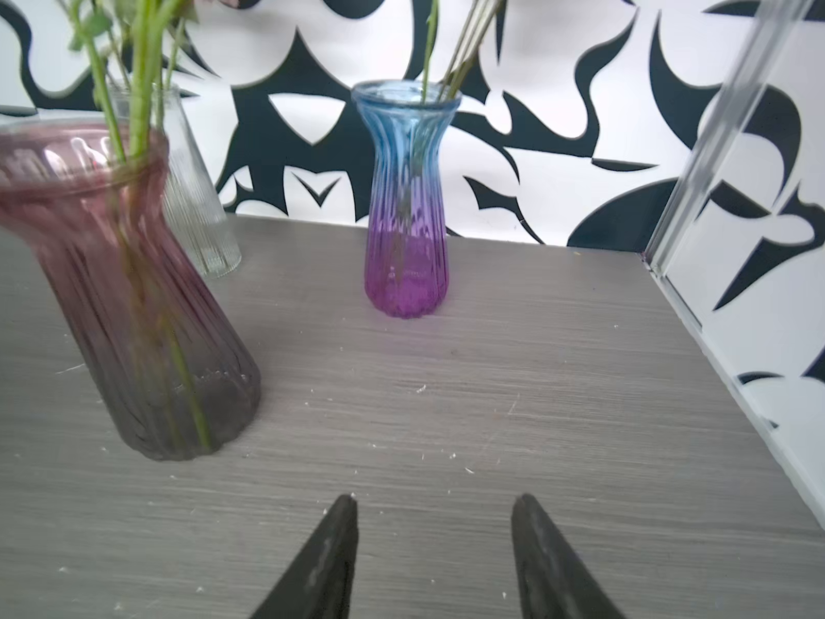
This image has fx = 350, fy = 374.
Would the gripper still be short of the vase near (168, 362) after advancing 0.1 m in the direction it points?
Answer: yep
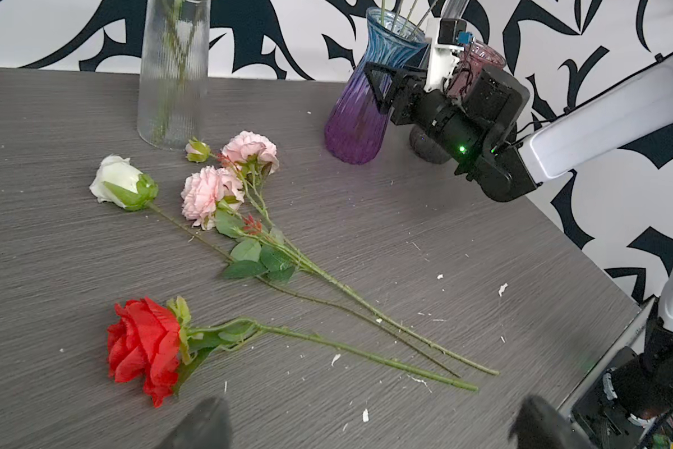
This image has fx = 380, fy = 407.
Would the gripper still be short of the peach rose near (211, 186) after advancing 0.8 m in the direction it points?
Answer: nope
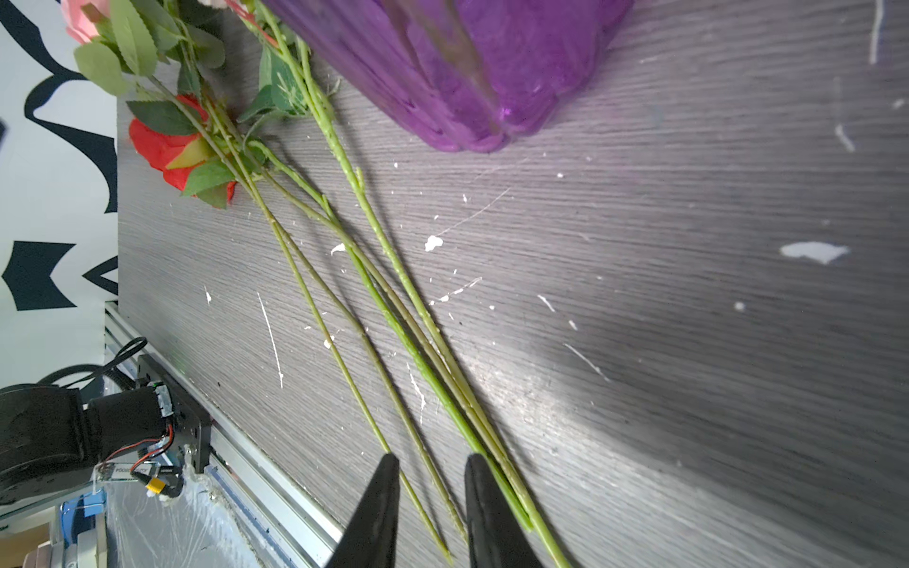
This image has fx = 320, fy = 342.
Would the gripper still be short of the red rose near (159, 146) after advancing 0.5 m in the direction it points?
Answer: nope
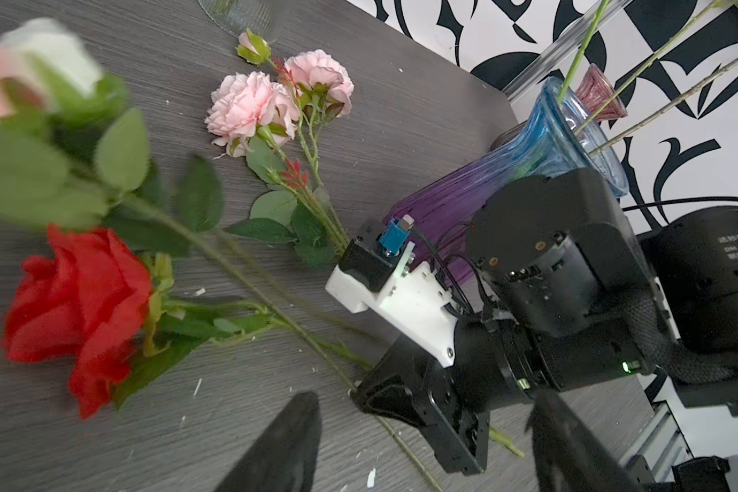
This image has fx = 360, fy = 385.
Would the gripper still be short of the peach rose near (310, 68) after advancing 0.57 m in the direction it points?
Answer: nope
